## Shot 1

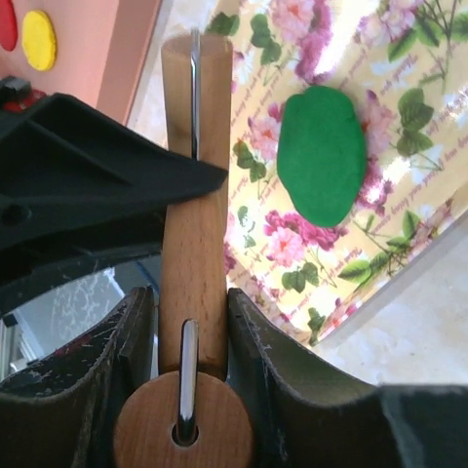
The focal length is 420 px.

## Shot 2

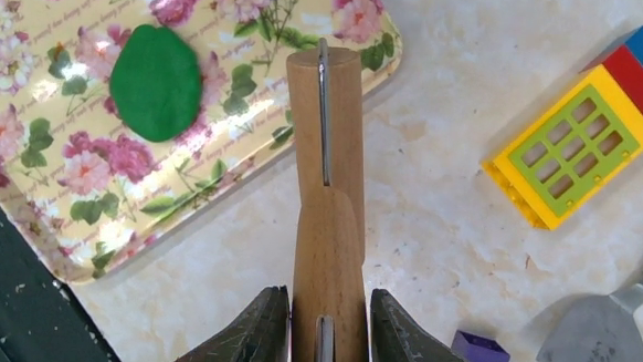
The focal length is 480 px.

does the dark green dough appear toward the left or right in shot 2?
Left
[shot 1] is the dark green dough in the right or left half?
Right
